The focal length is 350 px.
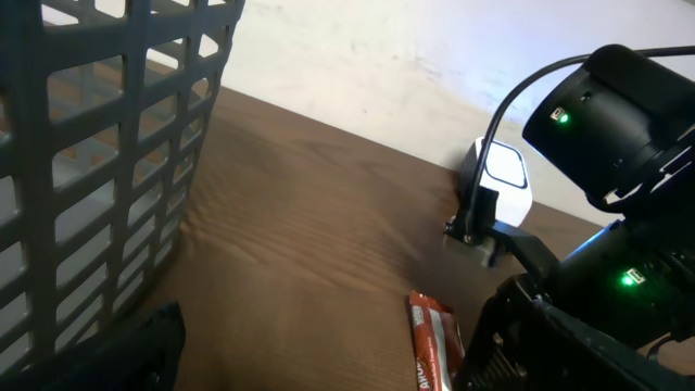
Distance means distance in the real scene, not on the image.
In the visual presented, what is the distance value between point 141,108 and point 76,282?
0.241ft

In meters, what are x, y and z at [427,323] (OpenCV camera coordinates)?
(0.066, 0.109, 0.302)

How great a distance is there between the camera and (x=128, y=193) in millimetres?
143

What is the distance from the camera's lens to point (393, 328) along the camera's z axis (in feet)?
1.004

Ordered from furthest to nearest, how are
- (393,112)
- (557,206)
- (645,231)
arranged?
(557,206), (393,112), (645,231)

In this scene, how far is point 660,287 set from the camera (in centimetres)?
16.7

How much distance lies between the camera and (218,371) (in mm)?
228

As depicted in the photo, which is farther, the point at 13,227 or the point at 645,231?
the point at 645,231

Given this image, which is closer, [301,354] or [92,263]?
[92,263]

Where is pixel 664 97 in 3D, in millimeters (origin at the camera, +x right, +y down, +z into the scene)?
(148, -46, 164)

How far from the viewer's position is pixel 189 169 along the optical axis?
0.680 ft

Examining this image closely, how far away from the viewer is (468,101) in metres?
0.562

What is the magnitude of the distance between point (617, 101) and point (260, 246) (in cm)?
28.2

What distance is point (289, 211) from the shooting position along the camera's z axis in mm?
382

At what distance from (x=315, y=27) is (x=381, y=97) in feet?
0.475

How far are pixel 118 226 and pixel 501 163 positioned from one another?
491mm

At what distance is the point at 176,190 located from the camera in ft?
0.656
